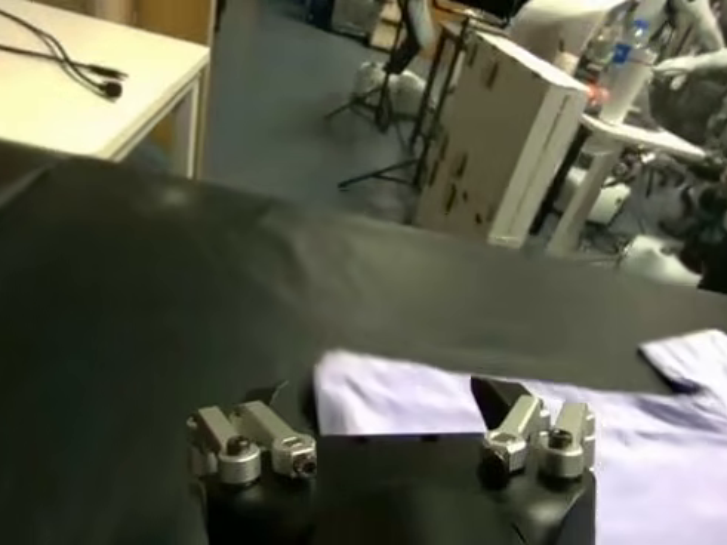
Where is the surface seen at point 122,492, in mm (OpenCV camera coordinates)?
(-126, 114, 251)

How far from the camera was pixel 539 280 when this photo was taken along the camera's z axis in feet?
1.76

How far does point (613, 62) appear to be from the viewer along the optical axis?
1.35 m

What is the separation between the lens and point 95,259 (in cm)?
38.7

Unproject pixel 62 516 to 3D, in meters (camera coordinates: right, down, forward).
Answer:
(-0.147, 0.119, 0.236)

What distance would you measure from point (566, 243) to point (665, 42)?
5.276 ft

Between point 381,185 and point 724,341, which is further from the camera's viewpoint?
point 381,185

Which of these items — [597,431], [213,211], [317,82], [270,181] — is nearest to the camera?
[597,431]

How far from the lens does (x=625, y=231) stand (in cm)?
293.2

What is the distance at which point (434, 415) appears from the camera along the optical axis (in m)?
0.34

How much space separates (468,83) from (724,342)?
1.35m

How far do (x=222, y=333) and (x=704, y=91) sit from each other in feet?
16.45

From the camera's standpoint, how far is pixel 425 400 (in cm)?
34.6

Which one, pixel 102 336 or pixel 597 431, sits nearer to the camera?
pixel 102 336

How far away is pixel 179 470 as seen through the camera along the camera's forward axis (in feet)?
0.88

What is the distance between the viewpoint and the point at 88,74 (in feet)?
2.29

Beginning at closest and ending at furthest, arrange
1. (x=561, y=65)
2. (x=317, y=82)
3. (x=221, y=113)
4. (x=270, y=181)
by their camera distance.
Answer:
(x=561, y=65), (x=270, y=181), (x=221, y=113), (x=317, y=82)

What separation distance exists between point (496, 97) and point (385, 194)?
1.12 meters

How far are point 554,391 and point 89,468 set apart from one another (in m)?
0.33

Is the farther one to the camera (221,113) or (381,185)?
(221,113)

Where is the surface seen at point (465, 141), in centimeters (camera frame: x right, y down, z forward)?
(34.2, -43.8, 162.9)

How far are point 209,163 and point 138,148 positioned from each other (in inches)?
12.19

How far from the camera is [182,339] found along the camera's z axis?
344 millimetres
